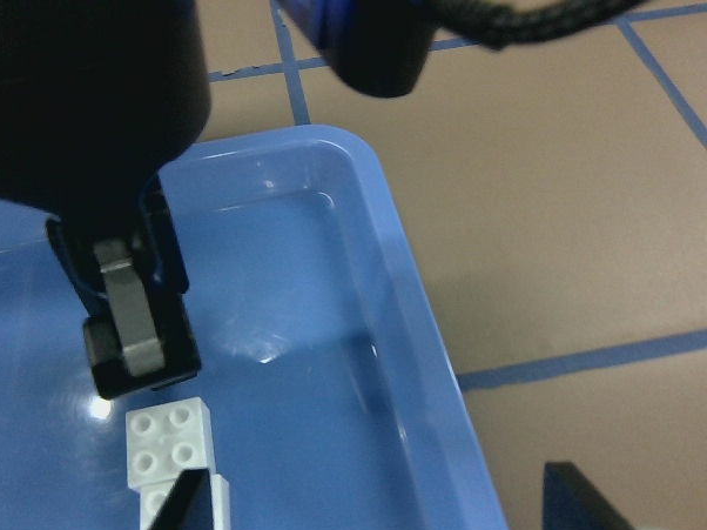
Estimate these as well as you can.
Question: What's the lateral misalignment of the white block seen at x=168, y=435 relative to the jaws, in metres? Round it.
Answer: 0.09 meters left, roughly.

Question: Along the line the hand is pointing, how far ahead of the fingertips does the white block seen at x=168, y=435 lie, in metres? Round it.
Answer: That'd be 0.08 meters.

